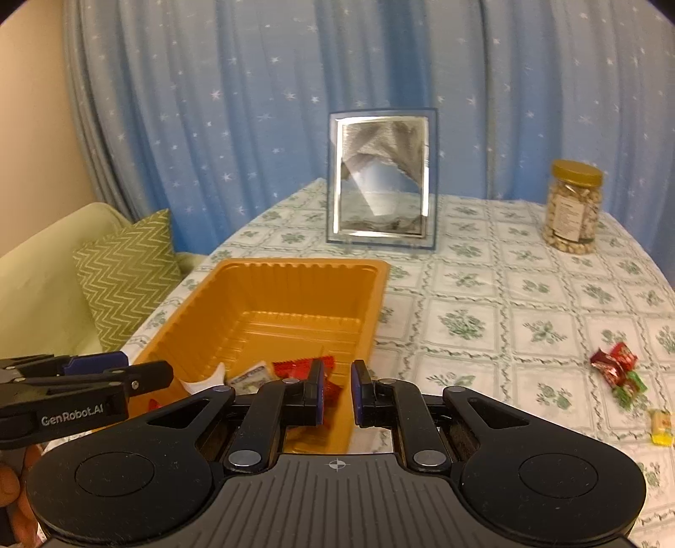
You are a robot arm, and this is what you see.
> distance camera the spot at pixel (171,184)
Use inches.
39 in
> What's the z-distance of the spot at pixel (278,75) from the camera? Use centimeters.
67 cm
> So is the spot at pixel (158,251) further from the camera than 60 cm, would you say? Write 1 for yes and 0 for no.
1
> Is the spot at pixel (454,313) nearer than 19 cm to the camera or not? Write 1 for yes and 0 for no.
0
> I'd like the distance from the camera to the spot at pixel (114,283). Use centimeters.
80 cm
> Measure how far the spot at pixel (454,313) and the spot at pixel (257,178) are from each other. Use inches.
30 in
